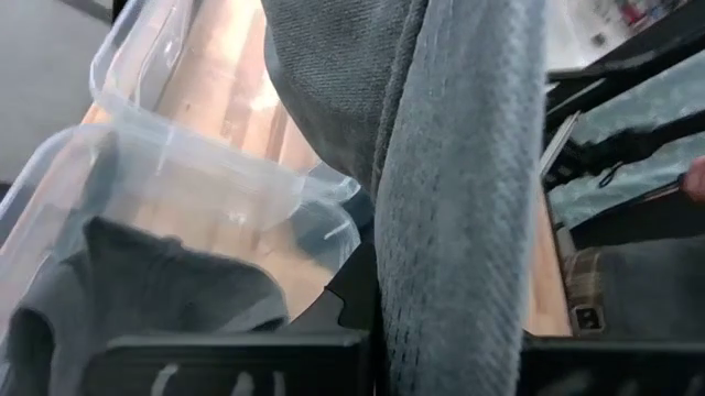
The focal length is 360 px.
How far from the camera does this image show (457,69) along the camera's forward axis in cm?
6.2

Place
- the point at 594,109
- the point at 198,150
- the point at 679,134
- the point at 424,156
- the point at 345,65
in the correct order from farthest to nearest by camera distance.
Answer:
1. the point at 679,134
2. the point at 594,109
3. the point at 198,150
4. the point at 345,65
5. the point at 424,156

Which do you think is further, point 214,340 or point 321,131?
point 321,131

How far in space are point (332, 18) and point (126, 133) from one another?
5.99 inches

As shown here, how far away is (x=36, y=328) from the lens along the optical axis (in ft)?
0.577

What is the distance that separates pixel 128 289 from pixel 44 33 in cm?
133.9

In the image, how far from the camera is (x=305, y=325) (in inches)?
2.39

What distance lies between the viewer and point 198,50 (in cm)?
42.2

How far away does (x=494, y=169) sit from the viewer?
0.055 meters

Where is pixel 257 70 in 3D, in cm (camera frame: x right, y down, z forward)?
(-12.6, -16.9, 46.0)

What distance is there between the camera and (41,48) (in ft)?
3.645

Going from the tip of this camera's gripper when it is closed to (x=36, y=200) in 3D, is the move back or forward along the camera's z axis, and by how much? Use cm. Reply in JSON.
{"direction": "forward", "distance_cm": 5.8}

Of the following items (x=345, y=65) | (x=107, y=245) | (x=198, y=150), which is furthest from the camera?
(x=107, y=245)

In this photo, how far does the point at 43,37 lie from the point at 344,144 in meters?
1.497

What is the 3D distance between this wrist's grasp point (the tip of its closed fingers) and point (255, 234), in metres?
0.291

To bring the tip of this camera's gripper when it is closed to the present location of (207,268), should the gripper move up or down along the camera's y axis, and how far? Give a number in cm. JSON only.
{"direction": "down", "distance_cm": 3.9}

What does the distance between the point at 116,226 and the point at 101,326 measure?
0.071 m

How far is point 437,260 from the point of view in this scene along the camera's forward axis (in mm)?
61

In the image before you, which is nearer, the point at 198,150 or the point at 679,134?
the point at 198,150

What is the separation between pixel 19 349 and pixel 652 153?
3.886 feet

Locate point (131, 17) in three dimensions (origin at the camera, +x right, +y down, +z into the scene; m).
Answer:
(-0.145, -0.120, 0.229)

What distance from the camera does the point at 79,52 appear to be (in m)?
1.172

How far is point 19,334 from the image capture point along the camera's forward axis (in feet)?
0.563

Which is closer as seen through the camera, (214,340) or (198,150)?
(214,340)

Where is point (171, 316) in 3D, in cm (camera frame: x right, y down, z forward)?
(-15.0, 9.4, 29.0)

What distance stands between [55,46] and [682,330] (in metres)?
1.736

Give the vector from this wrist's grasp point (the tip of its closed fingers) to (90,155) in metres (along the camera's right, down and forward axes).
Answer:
(-0.148, -0.043, 0.075)
